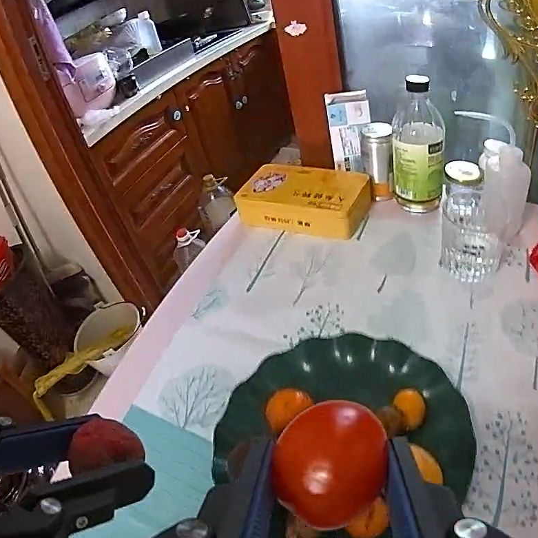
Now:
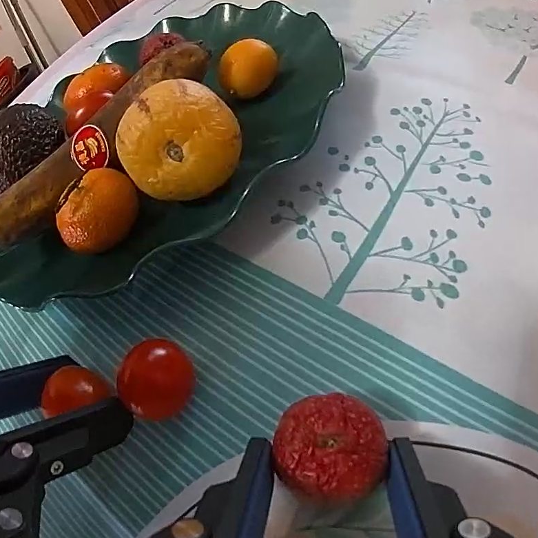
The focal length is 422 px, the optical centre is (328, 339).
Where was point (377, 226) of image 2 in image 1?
[499, 498]
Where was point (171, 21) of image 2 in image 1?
[313, 341]
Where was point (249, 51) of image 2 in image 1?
[413, 403]
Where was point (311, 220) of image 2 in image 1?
[471, 501]
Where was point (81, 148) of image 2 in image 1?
hidden
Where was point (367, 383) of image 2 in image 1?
out of view
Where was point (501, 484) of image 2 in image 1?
out of view
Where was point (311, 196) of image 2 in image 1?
[467, 488]
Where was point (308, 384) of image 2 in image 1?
out of view
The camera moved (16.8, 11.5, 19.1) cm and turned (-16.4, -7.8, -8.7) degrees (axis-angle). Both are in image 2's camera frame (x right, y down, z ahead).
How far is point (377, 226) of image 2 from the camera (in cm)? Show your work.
Match in image 1: (499, 498)
Lens distortion: too large to triangulate
Depth ≈ 16.0 cm
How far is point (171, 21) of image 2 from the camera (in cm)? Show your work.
Match in image 1: (313, 341)
Lens distortion: too large to triangulate
Depth ≈ 23.0 cm
